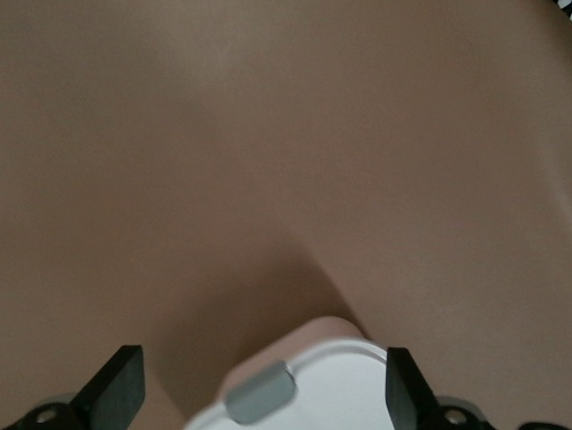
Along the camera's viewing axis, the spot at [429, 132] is 49.0 cm out.
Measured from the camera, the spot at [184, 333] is 51.7 cm away.
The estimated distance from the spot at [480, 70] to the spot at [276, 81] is 24.1 cm.
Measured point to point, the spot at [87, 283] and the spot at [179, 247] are 12.4 cm apart.
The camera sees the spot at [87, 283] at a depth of 51.0 cm.
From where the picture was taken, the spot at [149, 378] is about 52.3 cm away.
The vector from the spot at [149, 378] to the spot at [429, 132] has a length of 46.2 cm.
